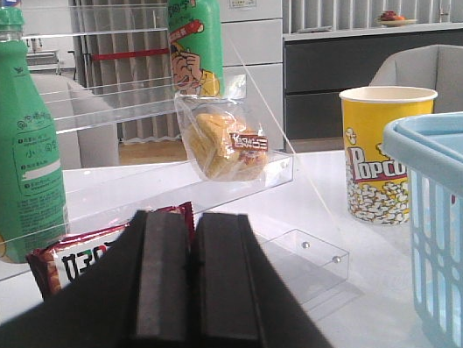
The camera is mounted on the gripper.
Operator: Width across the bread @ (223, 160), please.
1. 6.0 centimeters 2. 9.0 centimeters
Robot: 2. 9.0 centimeters
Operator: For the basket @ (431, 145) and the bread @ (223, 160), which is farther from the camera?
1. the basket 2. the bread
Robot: 2. the bread
